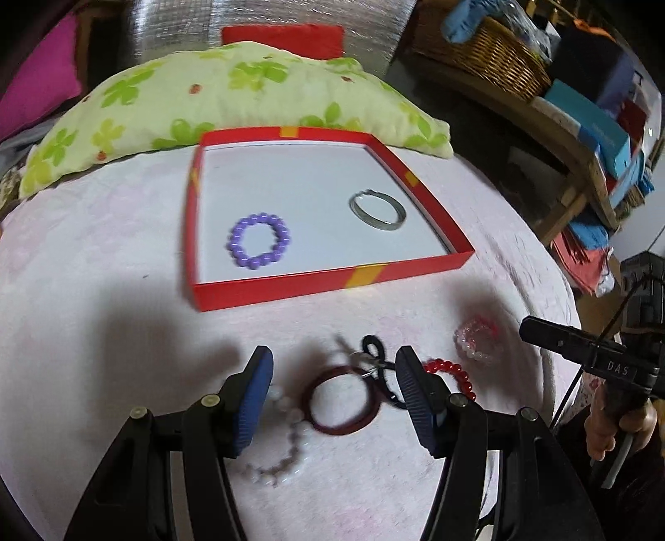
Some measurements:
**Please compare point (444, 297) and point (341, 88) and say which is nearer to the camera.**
point (444, 297)

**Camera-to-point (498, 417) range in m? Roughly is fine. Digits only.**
0.07

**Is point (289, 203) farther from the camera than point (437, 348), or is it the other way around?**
point (289, 203)

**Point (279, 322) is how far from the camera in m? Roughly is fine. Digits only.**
0.18

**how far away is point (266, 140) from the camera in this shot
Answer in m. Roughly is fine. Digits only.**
0.32

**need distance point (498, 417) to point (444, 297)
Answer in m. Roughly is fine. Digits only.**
0.17

